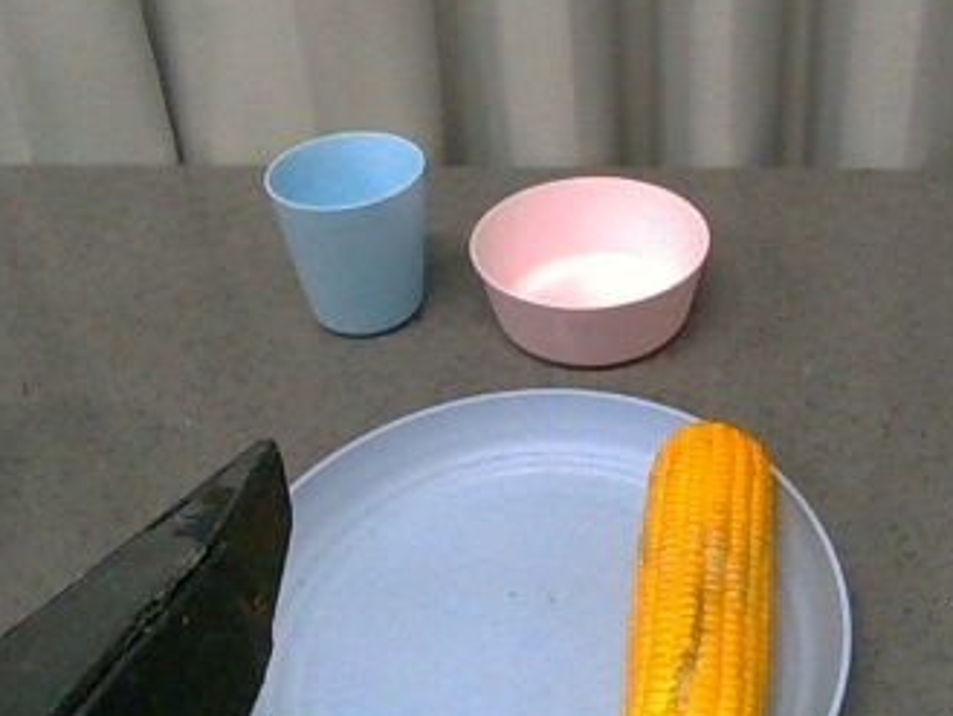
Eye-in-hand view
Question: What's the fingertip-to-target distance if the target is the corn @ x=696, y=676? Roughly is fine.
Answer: 29 centimeters

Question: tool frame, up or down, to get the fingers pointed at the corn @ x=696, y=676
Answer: down

